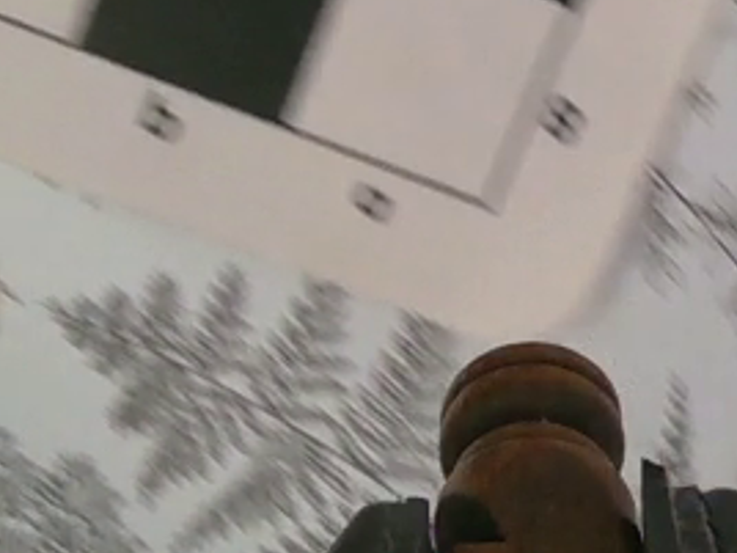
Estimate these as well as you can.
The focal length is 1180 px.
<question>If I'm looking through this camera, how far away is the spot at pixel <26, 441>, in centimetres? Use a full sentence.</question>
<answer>From the viewpoint of this photo, the spot at pixel <26, 441> is 22.4 centimetres away.</answer>
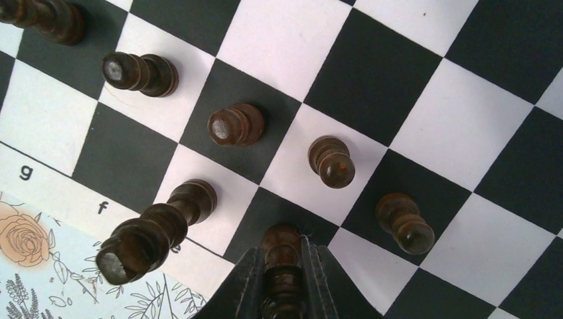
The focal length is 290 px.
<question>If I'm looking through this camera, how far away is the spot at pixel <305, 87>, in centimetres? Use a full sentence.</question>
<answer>From the viewpoint of this photo, the spot at pixel <305, 87> is 10.7 centimetres away.</answer>
